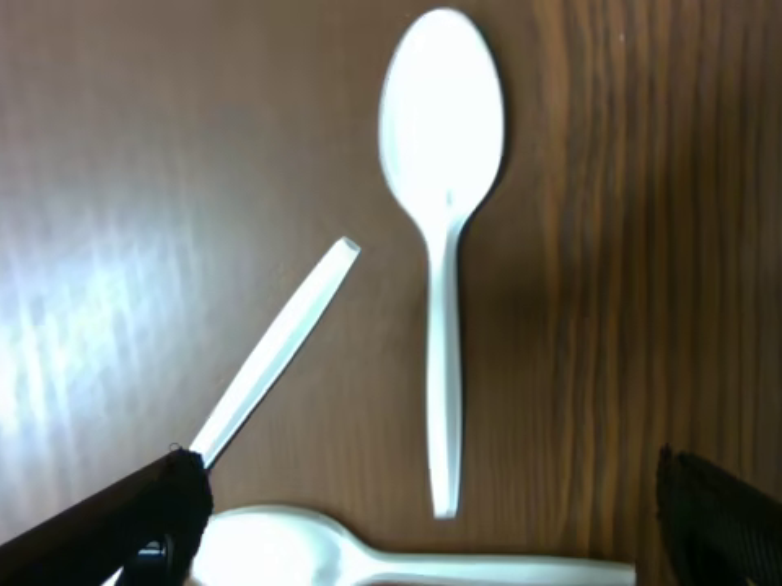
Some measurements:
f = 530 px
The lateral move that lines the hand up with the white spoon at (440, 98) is 0.5 centimetres right.
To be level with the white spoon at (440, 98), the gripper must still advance 11.5 centimetres.
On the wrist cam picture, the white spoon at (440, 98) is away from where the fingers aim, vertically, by 5.3 centimetres up.
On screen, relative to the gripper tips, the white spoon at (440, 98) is higher.
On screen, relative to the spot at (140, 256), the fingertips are lower.
